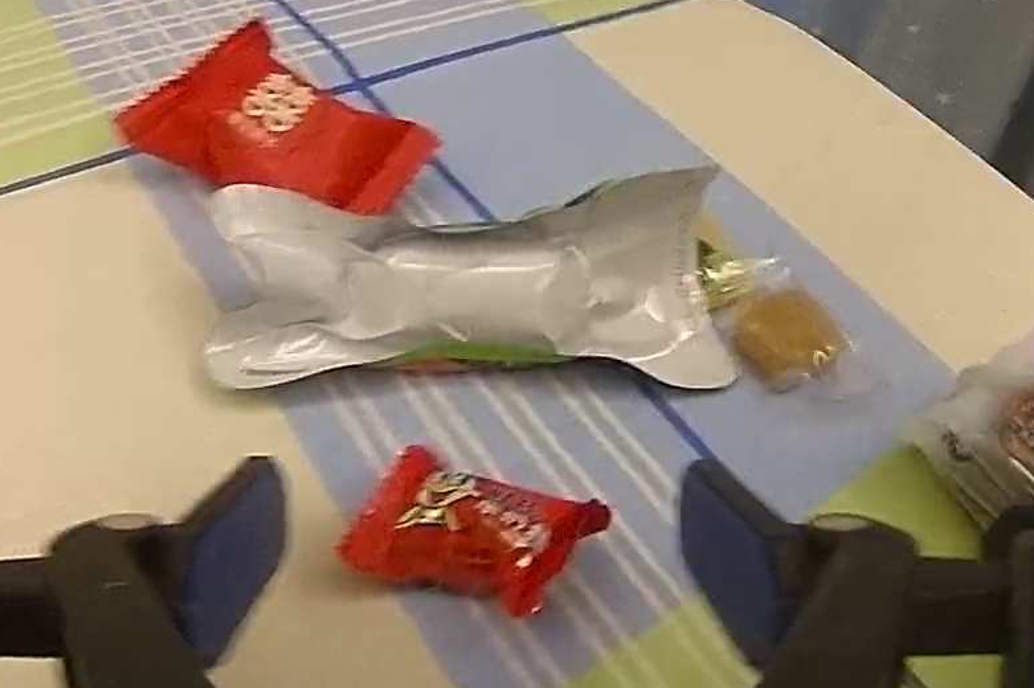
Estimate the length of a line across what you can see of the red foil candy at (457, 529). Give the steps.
Actual size ≈ 3.6 cm
Opposite edges: (368, 502), (567, 564)
Size in pixels = √((567 − 368)² + (564 − 502)²) = 208 px
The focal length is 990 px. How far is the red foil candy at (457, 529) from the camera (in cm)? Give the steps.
Depth = focal length × actual size / size in pixels = 990 × 3.6 / 208 = 17.1 cm
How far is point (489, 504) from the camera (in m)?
0.16
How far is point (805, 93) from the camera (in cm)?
32.1
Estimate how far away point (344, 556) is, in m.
0.16
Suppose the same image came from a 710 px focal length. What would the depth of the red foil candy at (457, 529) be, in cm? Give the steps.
Depth = focal length × actual size / size in pixels = 710 × 3.6 / 208 = 12.3 cm
